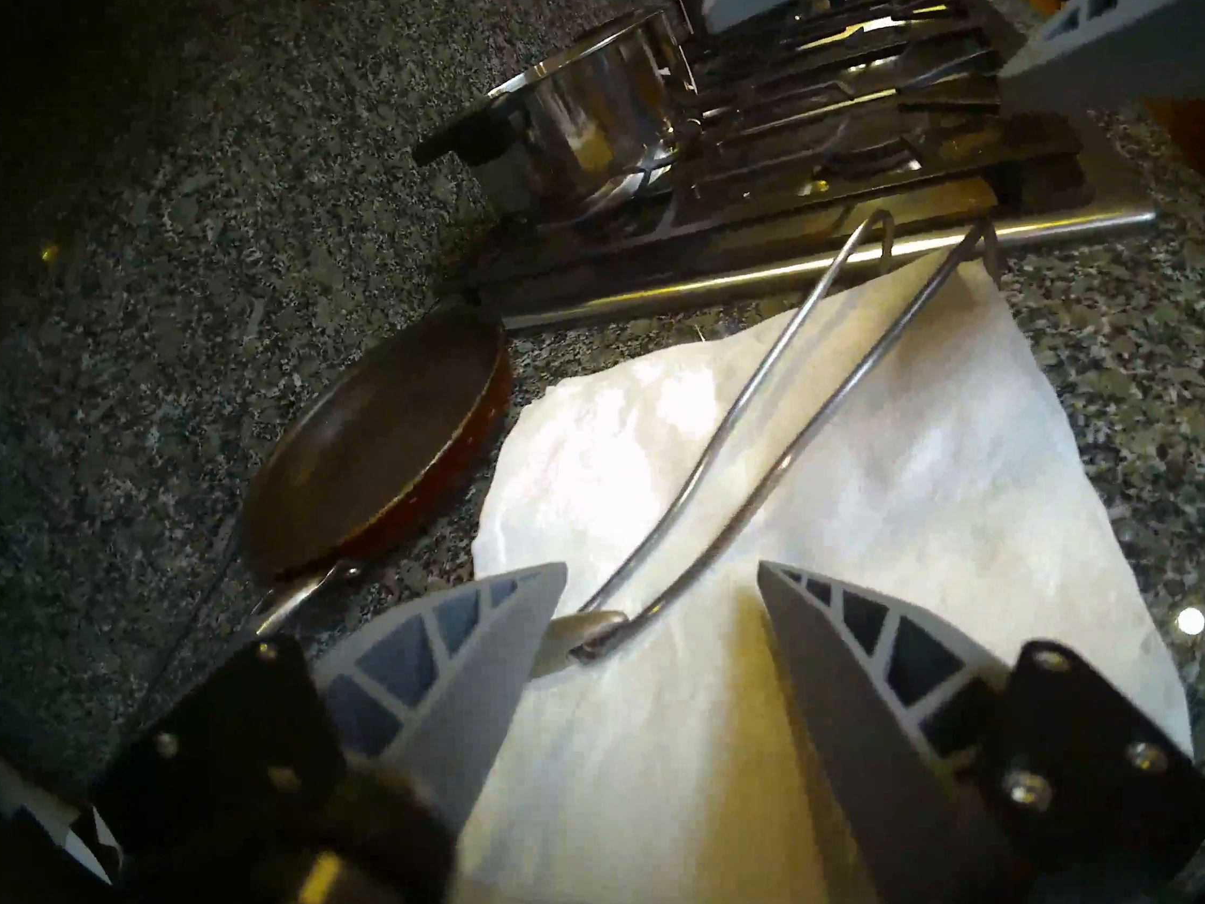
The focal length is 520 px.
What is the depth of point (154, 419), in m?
0.307
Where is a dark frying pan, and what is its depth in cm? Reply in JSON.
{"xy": [397, 435], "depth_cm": 33.5}
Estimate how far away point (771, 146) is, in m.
0.364
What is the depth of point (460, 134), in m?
0.299
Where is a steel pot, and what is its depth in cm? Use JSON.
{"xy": [568, 136], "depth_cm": 33.9}
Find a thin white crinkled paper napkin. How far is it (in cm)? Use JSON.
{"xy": [653, 796], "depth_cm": 10.1}
